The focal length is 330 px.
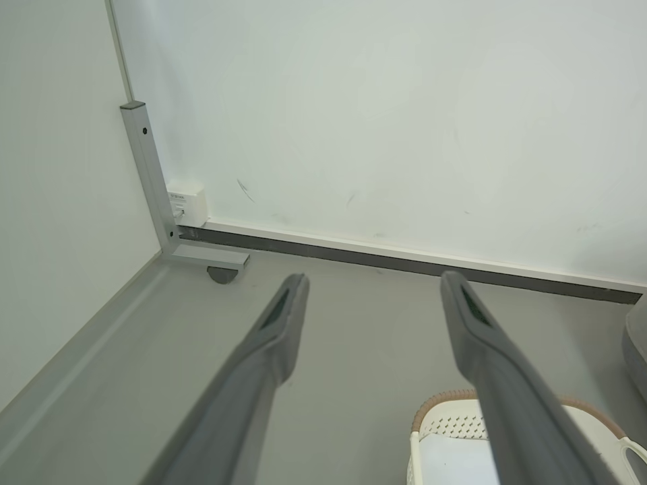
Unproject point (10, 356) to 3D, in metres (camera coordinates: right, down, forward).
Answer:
(-0.416, 0.152, 0.469)

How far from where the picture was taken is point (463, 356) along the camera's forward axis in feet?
0.262

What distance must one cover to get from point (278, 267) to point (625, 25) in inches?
33.89

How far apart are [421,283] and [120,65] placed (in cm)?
75.9

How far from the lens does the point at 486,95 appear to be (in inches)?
24.36

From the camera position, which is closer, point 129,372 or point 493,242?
point 129,372

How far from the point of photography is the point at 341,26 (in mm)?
618

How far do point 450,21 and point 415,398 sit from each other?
2.250ft

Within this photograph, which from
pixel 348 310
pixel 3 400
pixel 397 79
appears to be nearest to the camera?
pixel 3 400

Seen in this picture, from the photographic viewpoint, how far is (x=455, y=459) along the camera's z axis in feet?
1.420

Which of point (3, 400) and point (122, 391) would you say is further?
point (122, 391)

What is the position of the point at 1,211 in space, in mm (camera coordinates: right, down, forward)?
(-393, -37, 440)

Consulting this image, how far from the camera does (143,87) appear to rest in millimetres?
759

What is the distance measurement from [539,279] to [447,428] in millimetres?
559

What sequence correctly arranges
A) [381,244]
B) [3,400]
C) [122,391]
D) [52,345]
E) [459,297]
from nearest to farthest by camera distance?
[459,297]
[3,400]
[52,345]
[122,391]
[381,244]

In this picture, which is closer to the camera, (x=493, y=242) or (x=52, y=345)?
(x=52, y=345)

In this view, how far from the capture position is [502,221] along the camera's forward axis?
74.7cm

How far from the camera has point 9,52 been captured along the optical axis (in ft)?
1.387

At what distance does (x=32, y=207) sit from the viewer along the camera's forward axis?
480mm

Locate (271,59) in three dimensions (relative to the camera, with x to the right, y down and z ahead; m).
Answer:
(-0.099, -0.359, 0.675)

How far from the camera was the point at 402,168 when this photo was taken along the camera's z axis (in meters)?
0.733

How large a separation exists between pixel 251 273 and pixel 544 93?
2.469 feet

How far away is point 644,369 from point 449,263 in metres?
0.447
